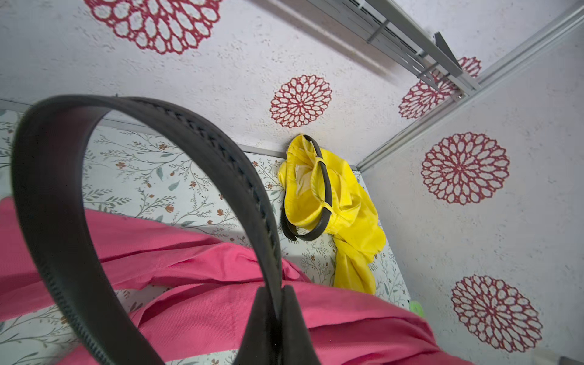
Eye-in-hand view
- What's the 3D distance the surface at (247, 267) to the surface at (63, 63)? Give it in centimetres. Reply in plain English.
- It comes to 47.4 cm.
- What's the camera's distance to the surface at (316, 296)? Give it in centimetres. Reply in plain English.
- Somewhere near 35.2 cm.
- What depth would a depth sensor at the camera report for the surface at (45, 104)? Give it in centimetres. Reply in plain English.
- Looks like 7.3 cm.
